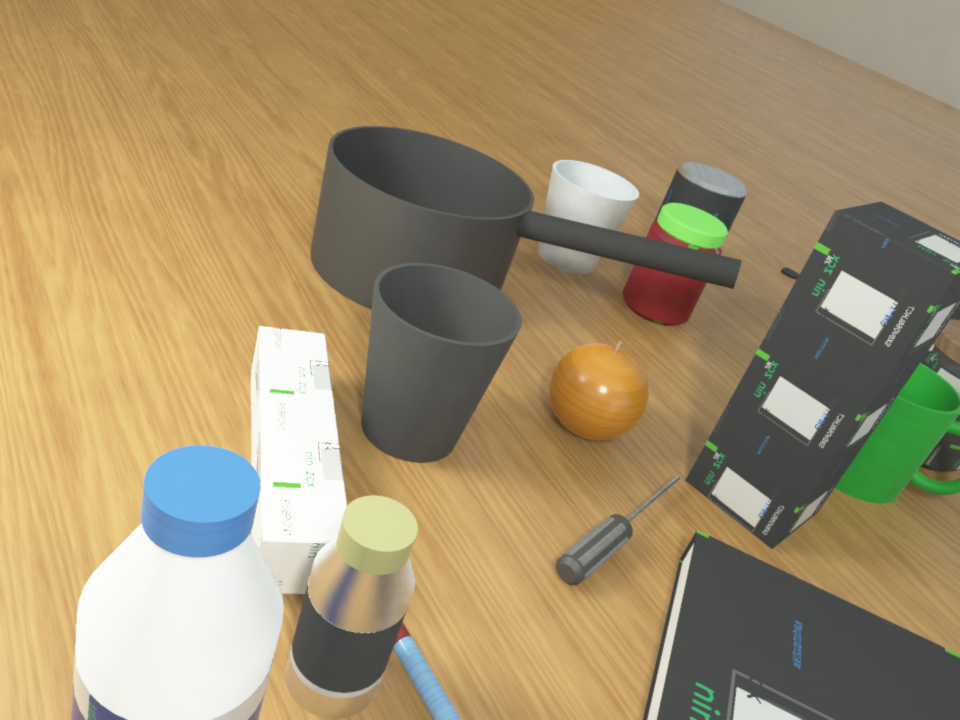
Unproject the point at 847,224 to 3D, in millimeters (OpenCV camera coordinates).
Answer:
(207, -76, 473)

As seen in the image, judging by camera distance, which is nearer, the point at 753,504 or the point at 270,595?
the point at 270,595

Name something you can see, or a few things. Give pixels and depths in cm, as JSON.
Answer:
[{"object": "jar", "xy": [666, 289], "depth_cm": 75.6}, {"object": "box", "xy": [829, 367], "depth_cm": 49.7}]

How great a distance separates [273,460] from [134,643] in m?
0.20

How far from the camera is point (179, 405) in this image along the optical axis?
0.50 meters

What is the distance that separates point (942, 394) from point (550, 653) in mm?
399

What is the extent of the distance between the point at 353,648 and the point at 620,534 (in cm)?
20.5

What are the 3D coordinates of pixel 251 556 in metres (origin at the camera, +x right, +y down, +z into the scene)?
(-0.066, 0.056, 0.240)

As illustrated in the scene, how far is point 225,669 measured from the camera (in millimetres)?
234

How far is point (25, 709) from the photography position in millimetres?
328

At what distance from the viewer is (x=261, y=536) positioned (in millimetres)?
391

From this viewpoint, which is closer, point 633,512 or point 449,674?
point 449,674

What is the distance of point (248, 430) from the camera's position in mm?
498

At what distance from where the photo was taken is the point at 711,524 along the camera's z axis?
55.2 centimetres

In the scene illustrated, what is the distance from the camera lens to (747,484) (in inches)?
21.67

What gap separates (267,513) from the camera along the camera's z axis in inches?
15.64

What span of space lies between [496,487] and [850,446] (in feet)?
0.74

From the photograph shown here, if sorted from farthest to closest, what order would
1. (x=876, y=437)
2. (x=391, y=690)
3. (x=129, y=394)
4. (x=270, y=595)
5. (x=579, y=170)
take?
1. (x=579, y=170)
2. (x=876, y=437)
3. (x=129, y=394)
4. (x=391, y=690)
5. (x=270, y=595)
